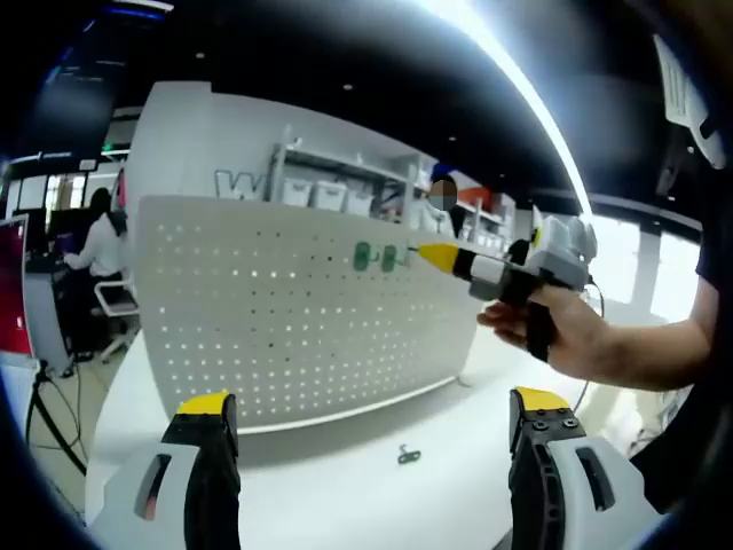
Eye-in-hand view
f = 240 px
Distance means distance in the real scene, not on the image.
What's the spatial distance between pixel 245,146 and pixel 544,438? Tell me briefly. Estimated: 300.8 cm.
Give the 3D distance separating pixel 228,173 and pixel 254,361. Tell me briefly. It's about 265.3 cm.
In this picture, how far from the camera is pixel 324,146? Tell me briefly. Depth: 265.3 cm.
Camera-wise, pixel 349,284 or pixel 544,438, which is closer? Tell me briefly. Pixel 544,438 is closest.
Give the 3D distance separating pixel 335,267 and pixel 324,146. Tell me briefly. About 287.7 cm apart.
